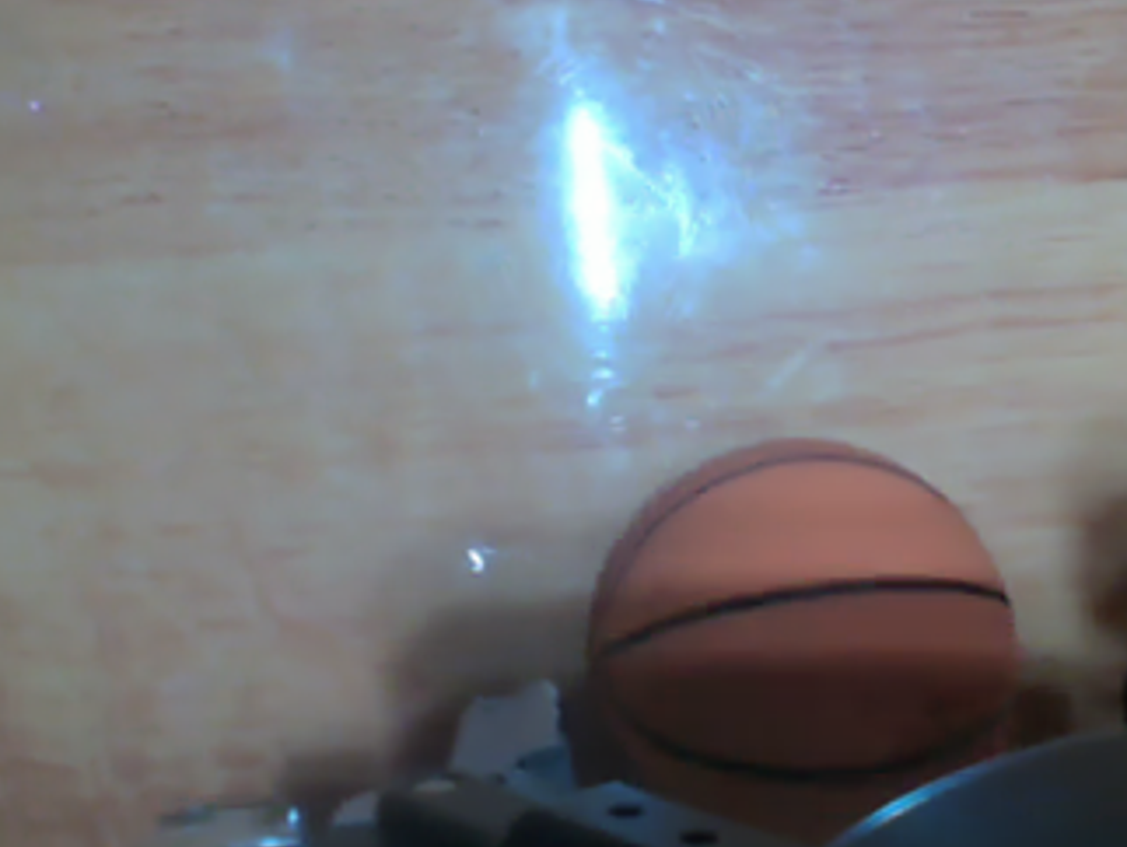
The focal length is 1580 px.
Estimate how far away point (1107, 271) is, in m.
0.267
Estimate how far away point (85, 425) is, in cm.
26.6
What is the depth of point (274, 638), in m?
0.265
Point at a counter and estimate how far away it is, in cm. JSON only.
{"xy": [120, 127], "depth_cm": 26.8}
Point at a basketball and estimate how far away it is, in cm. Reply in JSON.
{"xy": [799, 628], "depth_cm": 20.7}
